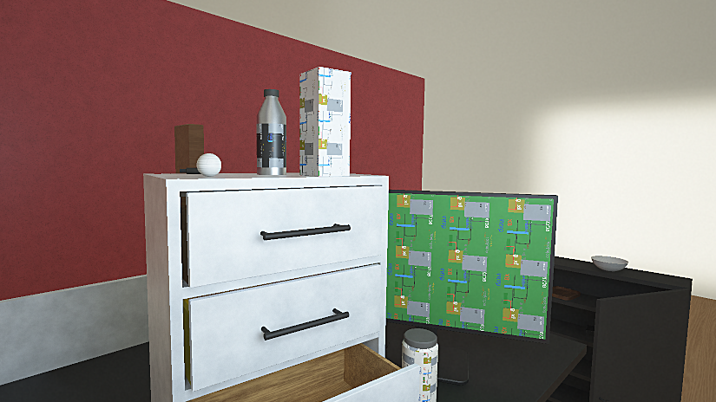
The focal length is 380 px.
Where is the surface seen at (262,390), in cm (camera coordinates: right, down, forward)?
(-19.4, 38.4, 77.2)

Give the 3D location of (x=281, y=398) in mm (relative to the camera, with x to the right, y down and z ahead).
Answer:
(-161, 416, 801)

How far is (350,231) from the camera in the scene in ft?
2.39

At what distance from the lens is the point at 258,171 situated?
2.493 feet

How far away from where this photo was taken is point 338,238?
28.10 inches

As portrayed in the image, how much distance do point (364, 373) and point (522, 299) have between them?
425mm

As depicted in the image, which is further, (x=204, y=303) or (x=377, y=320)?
(x=377, y=320)

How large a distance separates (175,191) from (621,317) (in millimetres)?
1485

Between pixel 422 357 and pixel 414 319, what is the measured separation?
210mm

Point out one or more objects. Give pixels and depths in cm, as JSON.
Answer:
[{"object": "jar", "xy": [426, 357], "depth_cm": 81.6}, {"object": "ball", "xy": [208, 165], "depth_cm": 62.4}, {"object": "bottle", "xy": [271, 136], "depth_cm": 74.2}, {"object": "monitor", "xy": [469, 268], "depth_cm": 97.3}]

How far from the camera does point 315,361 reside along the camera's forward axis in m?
0.84

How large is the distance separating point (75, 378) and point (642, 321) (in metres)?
1.76

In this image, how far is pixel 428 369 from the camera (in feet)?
2.69

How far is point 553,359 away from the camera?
106.1 cm

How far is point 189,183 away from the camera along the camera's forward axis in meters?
0.56

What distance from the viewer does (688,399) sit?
212.6 centimetres

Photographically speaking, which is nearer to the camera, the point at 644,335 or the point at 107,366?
the point at 107,366

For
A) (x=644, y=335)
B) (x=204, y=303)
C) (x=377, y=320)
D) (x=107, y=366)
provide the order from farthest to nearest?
1. (x=644, y=335)
2. (x=107, y=366)
3. (x=377, y=320)
4. (x=204, y=303)
